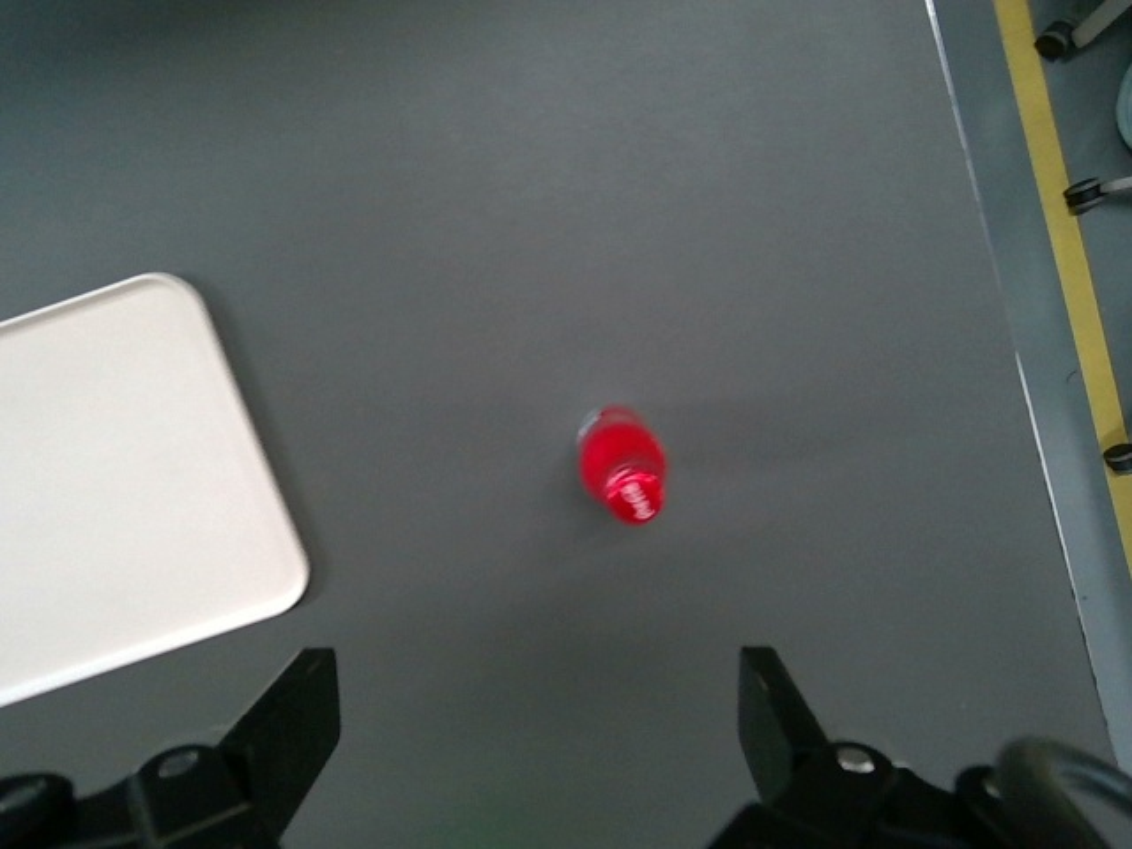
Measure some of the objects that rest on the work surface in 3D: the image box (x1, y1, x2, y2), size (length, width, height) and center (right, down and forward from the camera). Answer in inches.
- red bottle: [578, 407, 667, 524], [1.7, 1.7, 7.4], [1.2, 0.6, 16.6] in

